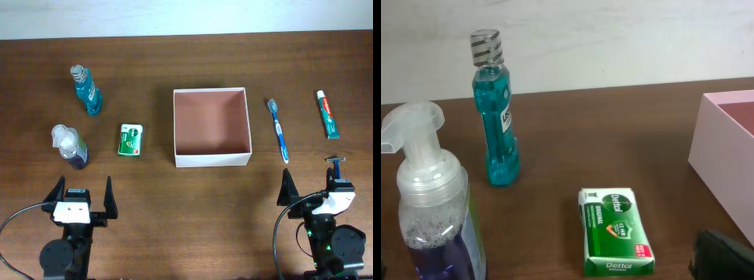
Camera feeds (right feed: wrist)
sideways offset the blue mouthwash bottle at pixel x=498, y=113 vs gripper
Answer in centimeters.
4.5 centimeters left, more or less.
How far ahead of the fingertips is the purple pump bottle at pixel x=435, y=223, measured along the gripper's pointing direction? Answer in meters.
About 0.077 meters, forward only.
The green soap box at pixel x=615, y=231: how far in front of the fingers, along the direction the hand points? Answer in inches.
About 5.6 inches.
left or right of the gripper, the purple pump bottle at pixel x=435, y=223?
Left for the purple pump bottle at pixel x=435, y=223.
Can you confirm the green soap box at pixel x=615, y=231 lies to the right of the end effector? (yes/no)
Yes.
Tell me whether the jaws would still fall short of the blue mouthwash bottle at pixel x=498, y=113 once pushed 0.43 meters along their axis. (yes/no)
No.
